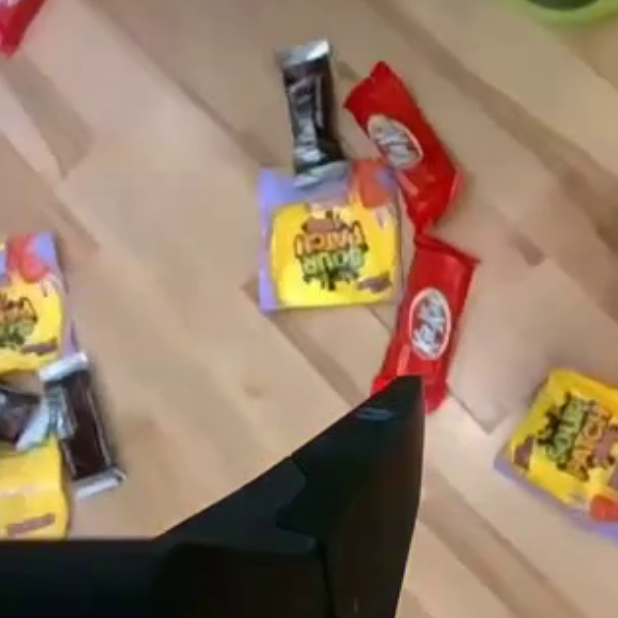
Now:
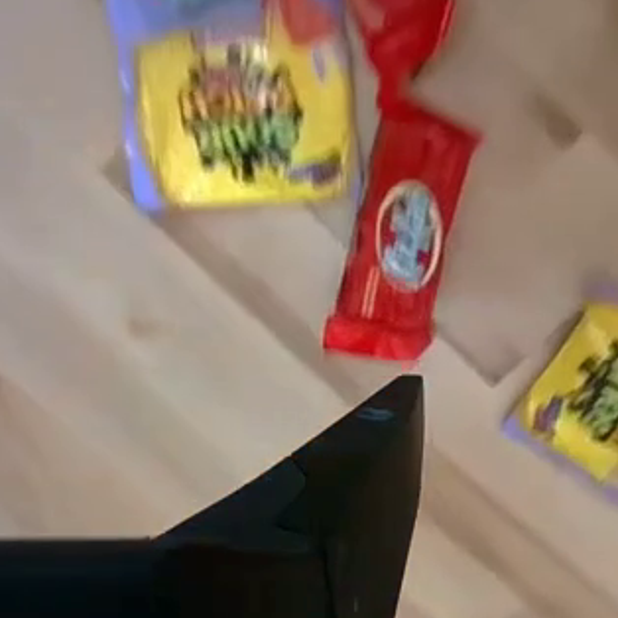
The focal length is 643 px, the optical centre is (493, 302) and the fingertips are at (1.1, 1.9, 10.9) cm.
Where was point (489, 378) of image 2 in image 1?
[485, 428]
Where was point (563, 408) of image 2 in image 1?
[534, 443]
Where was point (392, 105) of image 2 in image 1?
[422, 241]
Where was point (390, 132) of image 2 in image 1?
[420, 258]
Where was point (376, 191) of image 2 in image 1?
[410, 295]
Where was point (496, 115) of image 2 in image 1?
[489, 247]
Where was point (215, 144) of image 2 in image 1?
[313, 267]
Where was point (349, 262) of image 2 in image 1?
[390, 341]
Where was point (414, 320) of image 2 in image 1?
[431, 380]
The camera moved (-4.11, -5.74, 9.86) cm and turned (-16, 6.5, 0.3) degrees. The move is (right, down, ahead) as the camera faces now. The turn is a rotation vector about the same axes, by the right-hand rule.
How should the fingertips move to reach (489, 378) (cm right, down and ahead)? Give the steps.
Match in image 1: (485, 428)
Lens distortion: small
With the camera's turn undone = (485, 428) rotated by (16, -6.5, -0.3) degrees = (412, 247)
Disparity in y = 247 - 378 = -131 px
Pixels from centre = 247 - 302 = -55 px
Depth = (focal length * move down - pixels from centre * move ahead) / disparity = (643 * (-5.74) - (-55) * 9.86) / (-131) = (-3690.82 - (-542.3)) / (-131) = -3148.52 / (-131) = 24.0 cm
Right of the camera = (x - centre x) * depth / focal length = (489 - 493) * 24.0 / 643 = -0.1 cm
Down from the camera = (y - centre y) * depth / focal length = (378 - 302) * 24.0 / 643 = 2.8 cm
From the fingertips = (right, down, depth) - fingertips = (-0.1, 2.8, 24.0) - (1.1, 1.9, 10.9) = (-1.2, 0.9, 13.1) cm
Between the fingers? no
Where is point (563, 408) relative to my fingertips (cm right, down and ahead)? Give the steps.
Match in image 1: (534, 443)
Lens distortion: small
With the camera's turn undone = (534, 443) rotated by (16, -6.5, -0.3) degrees = (461, 261)
Disparity in y = 261 - 408 = -147 px
Pixels from centre = 261 - 302 = -41 px
Depth = (focal length * move down - pixels from centre * move ahead) / disparity = (643 * (-5.74) - (-41) * 9.86) / (-147) = (-3690.82 - (-404.26)) / (-147) = -3286.56 / (-147) = 22.4 cm
Right of the camera = (x - centre x) * depth / focal length = (563 - 493) * 22.4 / 643 = 2.4 cm
Down from the camera = (y - centre y) * depth / focal length = (408 - 302) * 22.4 / 643 = 3.7 cm
From the fingertips = (right, down, depth) - fingertips = (2.4, 3.7, 22.4) - (1.1, 1.9, 10.9) = (1.3, 1.8, 11.5) cm
Between the fingers? no
